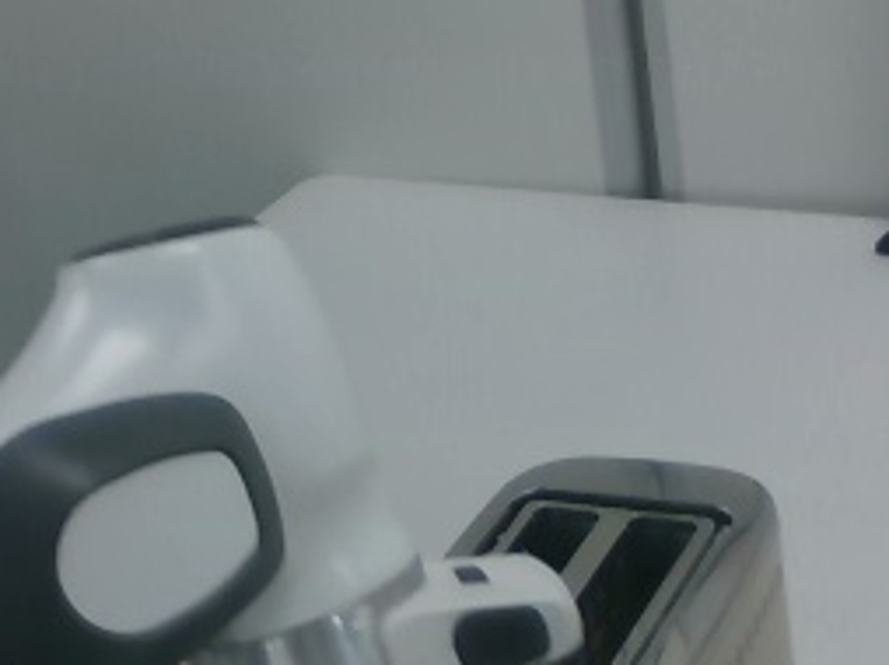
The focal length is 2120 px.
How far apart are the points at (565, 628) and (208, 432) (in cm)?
14.5
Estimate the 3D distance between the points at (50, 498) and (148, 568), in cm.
3.7
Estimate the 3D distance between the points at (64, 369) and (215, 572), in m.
0.077
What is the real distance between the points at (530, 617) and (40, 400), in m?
0.181
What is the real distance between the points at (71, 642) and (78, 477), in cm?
4.8
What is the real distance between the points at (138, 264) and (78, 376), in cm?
4.3
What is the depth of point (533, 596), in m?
0.701
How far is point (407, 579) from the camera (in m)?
0.704
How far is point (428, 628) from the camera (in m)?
0.697
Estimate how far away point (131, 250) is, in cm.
66.4
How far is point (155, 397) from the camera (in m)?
0.649
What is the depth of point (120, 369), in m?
0.648
